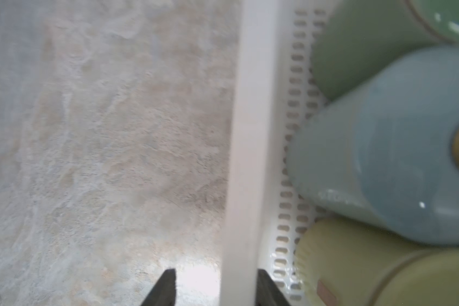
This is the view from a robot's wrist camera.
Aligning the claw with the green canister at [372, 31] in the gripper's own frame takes 8.0 cm right and 10.6 cm up.
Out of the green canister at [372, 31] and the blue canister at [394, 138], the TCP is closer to the blue canister.
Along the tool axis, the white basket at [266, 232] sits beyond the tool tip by 4.6 cm.
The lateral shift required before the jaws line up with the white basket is 4.0 cm right.
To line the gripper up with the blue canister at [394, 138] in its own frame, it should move 7.7 cm right and 6.4 cm up.
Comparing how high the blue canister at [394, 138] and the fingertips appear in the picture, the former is higher.
